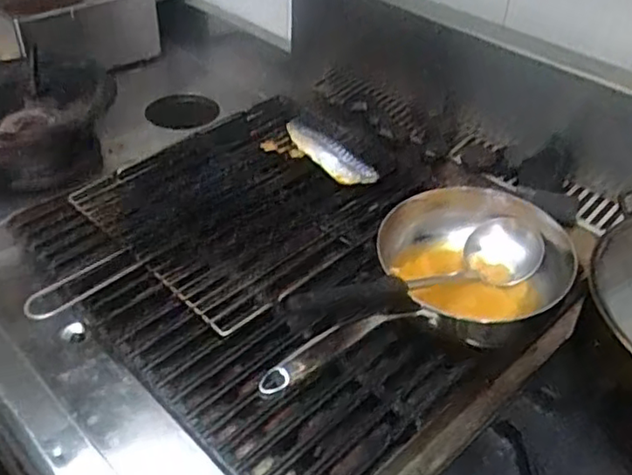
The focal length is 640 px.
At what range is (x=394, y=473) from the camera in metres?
0.615

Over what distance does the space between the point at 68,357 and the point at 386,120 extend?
1.893ft

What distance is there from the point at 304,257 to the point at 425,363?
0.684 ft

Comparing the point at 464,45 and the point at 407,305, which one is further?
the point at 464,45

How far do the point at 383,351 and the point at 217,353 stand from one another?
0.172 metres

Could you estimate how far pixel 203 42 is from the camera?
159.8cm

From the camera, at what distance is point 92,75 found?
1.203m

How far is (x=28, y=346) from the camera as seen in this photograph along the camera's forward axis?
0.729 metres

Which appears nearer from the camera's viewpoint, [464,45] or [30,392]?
[30,392]

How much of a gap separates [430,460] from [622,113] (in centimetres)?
58.6

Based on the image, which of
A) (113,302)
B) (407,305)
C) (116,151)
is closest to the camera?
(407,305)

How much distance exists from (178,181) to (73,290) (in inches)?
9.03

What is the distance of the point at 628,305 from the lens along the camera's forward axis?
0.614 metres

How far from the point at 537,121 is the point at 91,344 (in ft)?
2.220

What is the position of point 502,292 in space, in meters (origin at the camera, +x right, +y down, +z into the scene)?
(0.206, 0.060, 0.712)

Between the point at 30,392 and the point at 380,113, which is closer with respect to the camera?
the point at 30,392

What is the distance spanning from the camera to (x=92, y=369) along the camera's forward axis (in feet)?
2.327

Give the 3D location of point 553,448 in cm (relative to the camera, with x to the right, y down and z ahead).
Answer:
(22.1, 19.6, 59.8)

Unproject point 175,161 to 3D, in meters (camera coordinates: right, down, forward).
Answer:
(-0.198, -0.107, 0.906)

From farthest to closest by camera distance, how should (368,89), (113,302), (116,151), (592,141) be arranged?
(116,151) > (368,89) > (592,141) > (113,302)

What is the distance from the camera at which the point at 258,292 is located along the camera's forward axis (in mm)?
730

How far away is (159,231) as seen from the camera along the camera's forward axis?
2.678ft

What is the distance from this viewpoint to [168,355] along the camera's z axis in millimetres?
676
